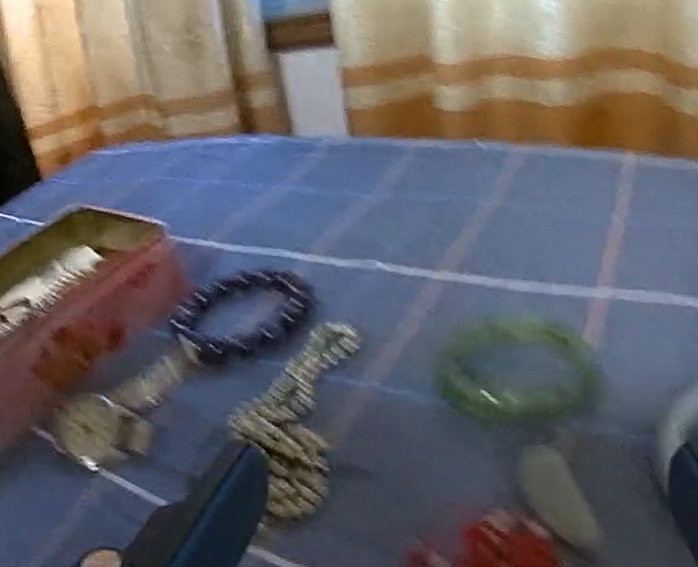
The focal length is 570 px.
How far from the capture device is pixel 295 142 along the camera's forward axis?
0.553 m

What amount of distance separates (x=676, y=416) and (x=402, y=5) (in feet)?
2.498

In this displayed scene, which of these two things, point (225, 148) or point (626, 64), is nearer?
point (225, 148)

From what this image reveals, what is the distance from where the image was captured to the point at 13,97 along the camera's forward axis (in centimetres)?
113.4

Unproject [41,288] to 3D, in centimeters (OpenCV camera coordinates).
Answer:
(-24.5, 0.2, 39.9)

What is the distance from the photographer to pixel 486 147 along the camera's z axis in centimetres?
45.4

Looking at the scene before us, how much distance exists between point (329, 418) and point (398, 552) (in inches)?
2.93

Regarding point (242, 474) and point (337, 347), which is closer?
point (242, 474)

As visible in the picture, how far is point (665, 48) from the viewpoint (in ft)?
2.073

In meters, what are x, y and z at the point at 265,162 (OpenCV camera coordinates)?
(-0.081, -0.112, 0.521)

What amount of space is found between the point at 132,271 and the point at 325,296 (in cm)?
11.5

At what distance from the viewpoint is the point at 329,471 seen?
0.212 meters

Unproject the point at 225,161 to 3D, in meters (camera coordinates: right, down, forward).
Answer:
(-0.127, -0.120, 0.550)

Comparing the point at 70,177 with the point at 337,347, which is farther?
the point at 70,177

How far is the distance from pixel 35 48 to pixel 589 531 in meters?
1.352

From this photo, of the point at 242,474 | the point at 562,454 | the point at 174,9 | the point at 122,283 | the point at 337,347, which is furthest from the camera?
the point at 174,9

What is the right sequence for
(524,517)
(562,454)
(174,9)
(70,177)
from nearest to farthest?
(524,517) < (562,454) < (70,177) < (174,9)

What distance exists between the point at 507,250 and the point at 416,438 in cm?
14.8

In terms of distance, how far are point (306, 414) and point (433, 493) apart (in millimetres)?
71

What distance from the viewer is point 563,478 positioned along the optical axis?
0.595 feet

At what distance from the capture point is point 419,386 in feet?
0.797

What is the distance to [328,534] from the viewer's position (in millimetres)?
187

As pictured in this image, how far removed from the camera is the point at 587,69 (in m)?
0.689
